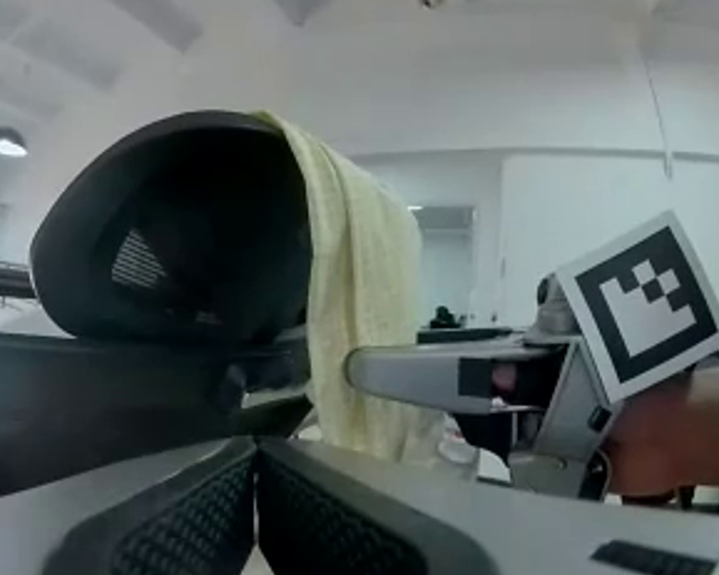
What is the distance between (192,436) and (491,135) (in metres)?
2.782

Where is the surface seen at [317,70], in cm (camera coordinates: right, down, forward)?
(-28.3, -181.8, 286.3)

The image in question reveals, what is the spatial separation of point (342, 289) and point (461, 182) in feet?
11.130

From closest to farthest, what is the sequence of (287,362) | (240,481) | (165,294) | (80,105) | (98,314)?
(240,481)
(98,314)
(165,294)
(287,362)
(80,105)

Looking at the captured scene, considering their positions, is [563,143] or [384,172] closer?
[563,143]

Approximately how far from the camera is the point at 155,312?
0.721 ft

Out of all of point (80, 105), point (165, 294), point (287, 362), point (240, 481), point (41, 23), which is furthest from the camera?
point (80, 105)

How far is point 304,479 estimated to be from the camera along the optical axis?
3.46 inches

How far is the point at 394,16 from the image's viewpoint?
2712 millimetres

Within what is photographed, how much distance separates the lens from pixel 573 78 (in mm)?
2387

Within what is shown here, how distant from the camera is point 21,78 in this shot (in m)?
2.850

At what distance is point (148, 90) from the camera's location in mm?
3329

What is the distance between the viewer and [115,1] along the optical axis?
226.8 centimetres

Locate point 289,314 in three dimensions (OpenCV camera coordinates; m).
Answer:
(-0.056, 0.023, 0.307)

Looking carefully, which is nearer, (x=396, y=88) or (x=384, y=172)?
(x=396, y=88)

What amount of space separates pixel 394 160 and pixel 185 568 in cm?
302.0

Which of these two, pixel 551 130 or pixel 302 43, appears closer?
pixel 551 130

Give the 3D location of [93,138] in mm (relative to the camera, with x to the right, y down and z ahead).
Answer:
(-3135, -1809, 3532)

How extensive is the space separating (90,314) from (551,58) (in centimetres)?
318.8

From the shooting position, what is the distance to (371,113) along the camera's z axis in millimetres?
2754

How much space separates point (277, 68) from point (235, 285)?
336.9 centimetres

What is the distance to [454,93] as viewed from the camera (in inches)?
102.80

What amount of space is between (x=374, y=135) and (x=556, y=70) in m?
1.405
